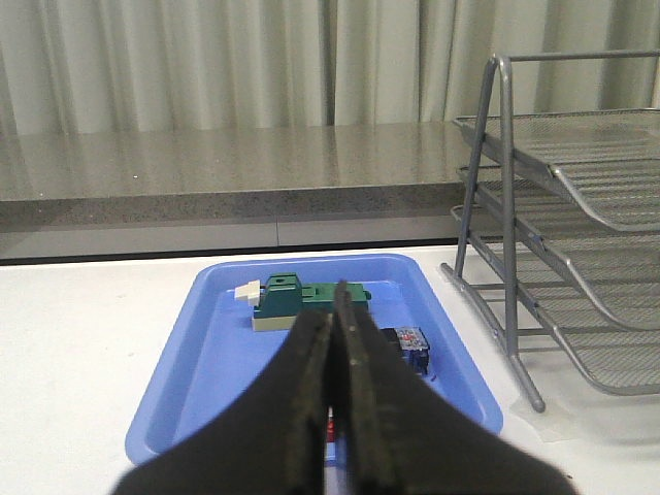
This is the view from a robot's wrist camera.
[request] Say the depth of the button located at (411, 345). I need it in inches.
[reply] 17.6 inches
[request] Say the depth of the surface at (578, 43). I need it in inches.
[reply] 46.8 inches
[request] Say the depth of the surface at (172, 417). I need it in inches.
[reply] 15.7 inches
[request] Say the depth of the surface at (208, 129). I need it in inches.
[reply] 45.1 inches
[request] Say the depth of the surface at (324, 434). I need it in inches.
[reply] 3.6 inches
[request] Say the depth of the surface at (372, 300). I need it in inches.
[reply] 23.2 inches
